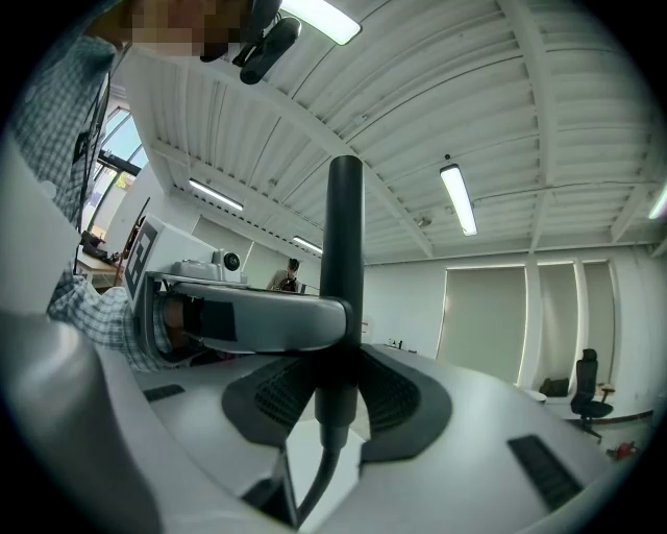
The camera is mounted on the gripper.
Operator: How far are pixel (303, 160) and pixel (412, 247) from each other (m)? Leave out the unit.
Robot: 2.77
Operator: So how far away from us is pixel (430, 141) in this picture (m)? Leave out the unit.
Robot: 1.18
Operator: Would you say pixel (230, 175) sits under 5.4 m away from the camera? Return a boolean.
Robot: True
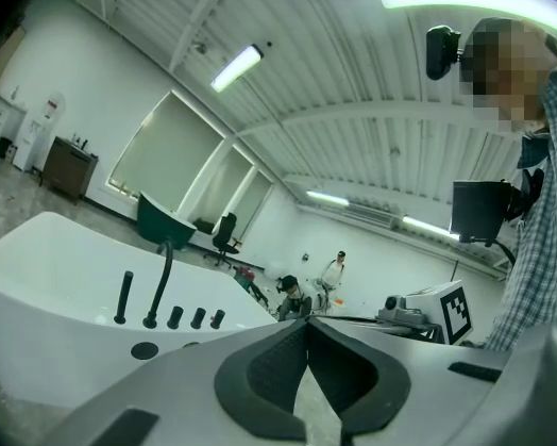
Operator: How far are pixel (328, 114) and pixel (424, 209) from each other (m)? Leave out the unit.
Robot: 2.18
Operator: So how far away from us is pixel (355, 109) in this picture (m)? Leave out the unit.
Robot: 1.53
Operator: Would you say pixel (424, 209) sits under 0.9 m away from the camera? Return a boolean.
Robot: False
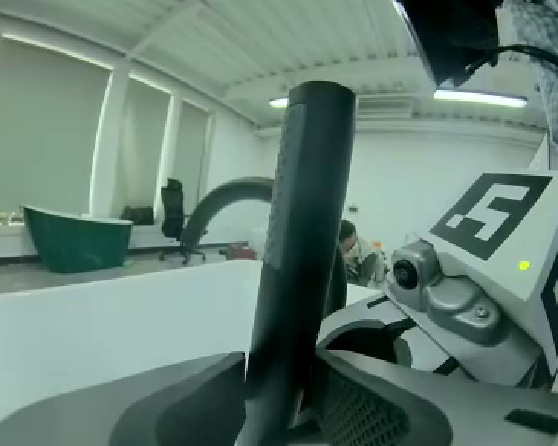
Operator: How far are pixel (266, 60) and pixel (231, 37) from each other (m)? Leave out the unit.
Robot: 0.63
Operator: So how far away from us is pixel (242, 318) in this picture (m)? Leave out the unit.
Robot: 1.06
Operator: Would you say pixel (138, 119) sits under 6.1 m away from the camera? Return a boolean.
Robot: True
